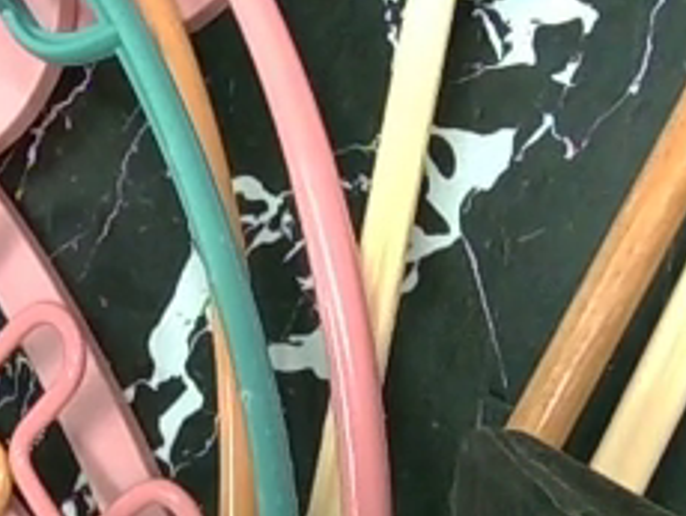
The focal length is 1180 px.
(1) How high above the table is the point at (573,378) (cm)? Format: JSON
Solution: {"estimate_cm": 2.7}
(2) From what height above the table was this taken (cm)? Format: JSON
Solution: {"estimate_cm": 22.9}
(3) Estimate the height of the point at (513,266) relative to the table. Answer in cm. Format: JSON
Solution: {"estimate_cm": 0.0}
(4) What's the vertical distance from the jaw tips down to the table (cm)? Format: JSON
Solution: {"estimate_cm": 10.2}
